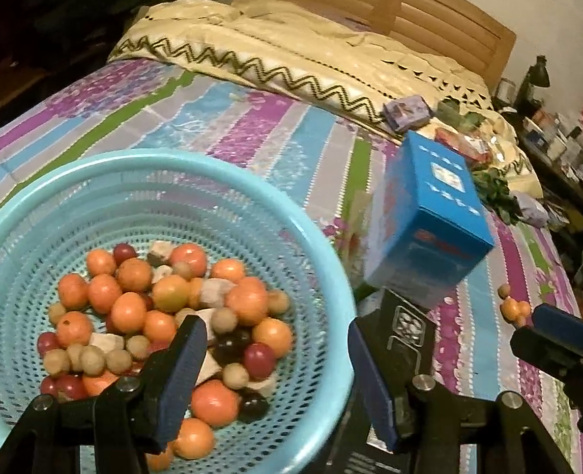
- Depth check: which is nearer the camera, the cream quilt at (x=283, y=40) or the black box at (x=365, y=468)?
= black box
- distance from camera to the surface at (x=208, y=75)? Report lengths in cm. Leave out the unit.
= 72.5
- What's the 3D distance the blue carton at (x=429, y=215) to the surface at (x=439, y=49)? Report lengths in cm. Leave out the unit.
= 165.7
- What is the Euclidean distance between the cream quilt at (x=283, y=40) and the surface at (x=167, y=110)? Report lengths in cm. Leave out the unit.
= 52.4
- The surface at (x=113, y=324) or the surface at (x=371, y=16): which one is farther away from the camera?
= surface at (x=371, y=16)
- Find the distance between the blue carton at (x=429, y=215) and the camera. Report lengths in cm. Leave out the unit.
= 22.8
